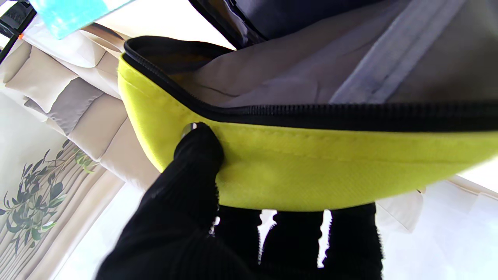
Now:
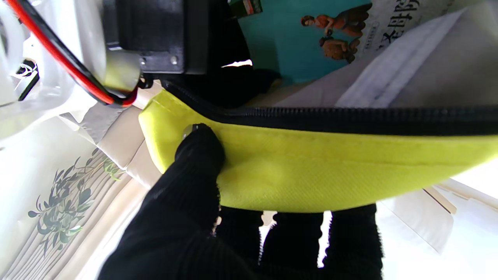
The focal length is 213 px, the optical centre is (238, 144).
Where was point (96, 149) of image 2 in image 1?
[67, 141]
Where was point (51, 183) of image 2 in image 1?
[20, 179]
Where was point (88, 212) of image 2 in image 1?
[61, 208]
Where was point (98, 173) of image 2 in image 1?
[69, 166]
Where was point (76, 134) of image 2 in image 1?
[44, 125]
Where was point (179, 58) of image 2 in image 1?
moved
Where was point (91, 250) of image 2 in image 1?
[66, 247]
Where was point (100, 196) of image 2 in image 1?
[73, 190]
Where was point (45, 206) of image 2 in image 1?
[14, 203]
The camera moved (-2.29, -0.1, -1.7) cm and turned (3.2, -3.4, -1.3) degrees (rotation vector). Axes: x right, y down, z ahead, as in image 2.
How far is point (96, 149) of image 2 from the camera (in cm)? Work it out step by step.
In image 1: (67, 141)
Lens distortion: small
With the camera's turn undone = (67, 141) rotated by (-3.2, 3.4, 1.3) degrees = (87, 149)
Shift in x = 87 - 96 = -9 px, too small to triangulate
Depth by eye: about 73.1 cm
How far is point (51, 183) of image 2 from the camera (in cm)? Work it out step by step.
In image 1: (20, 179)
Lens distortion: small
With the camera's turn undone = (20, 179) rotated by (-3.2, 3.4, 1.3) degrees = (42, 184)
Shift in x = 42 - 51 = -9 px, too small to triangulate
Depth by eye: about 68.3 cm
